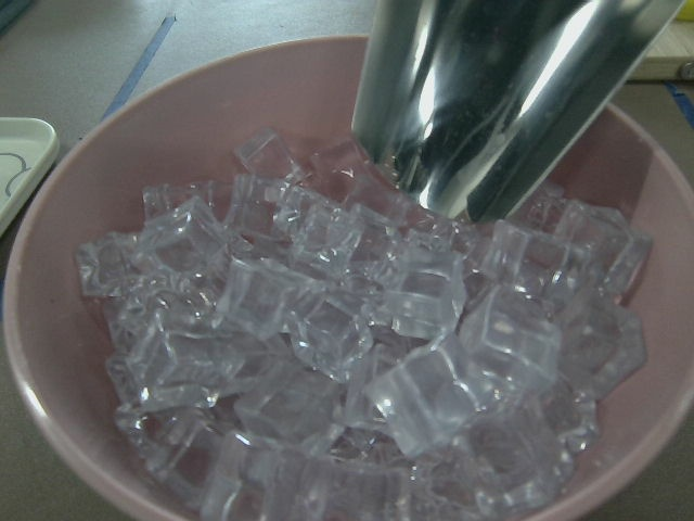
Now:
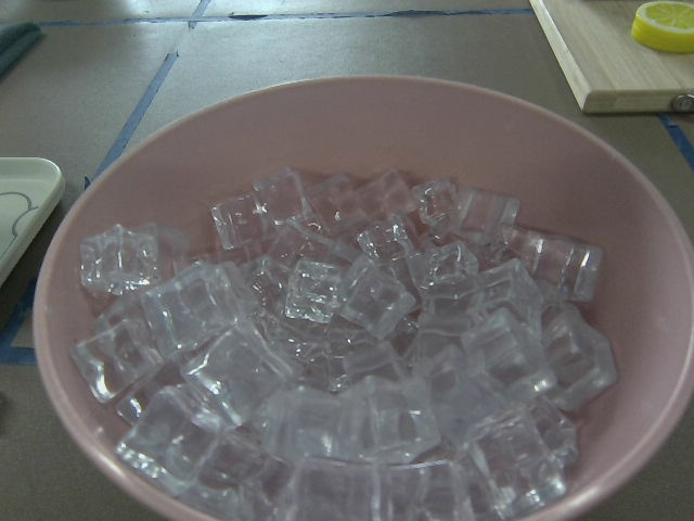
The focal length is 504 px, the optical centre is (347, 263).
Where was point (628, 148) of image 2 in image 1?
[633, 115]
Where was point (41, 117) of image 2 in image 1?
[36, 80]
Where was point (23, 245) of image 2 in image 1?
[16, 204]
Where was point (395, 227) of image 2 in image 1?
moved
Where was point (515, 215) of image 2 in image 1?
moved
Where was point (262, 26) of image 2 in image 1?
out of view
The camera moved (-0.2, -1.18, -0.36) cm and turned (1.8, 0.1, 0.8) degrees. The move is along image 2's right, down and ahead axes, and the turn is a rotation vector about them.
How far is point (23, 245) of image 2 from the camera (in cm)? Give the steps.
In image 1: (16, 204)
Lens distortion: small
With the camera's turn undone = (16, 204) rotated by (-1.8, -0.1, -0.8) degrees = (15, 225)
Parallax in y = 225 - 245 = -20 px
Pixels from centre = 225 - 263 = -38 px
Depth = (focal length * move down - pixels from centre * move ahead) / parallax = (504 * (-1.18) - (-38) * (-0.36)) / (-20) = (-594.72 - 13.68) / (-20) = -608.4 / (-20) = 30.4 cm
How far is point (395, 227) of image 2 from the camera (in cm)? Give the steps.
In image 1: it moved, so can't triangulate
Depth ≈ 22.4 cm
